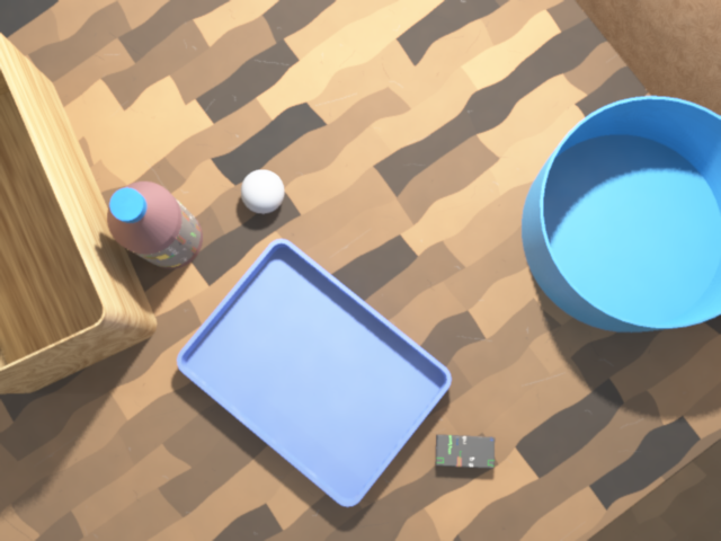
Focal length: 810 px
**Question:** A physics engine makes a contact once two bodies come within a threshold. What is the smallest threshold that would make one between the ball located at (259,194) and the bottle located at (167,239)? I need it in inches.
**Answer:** 2

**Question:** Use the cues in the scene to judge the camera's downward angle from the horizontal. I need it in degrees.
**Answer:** 82

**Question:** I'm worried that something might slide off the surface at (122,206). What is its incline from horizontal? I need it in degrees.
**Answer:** 0

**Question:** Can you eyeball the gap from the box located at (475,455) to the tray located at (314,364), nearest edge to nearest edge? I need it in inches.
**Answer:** 1

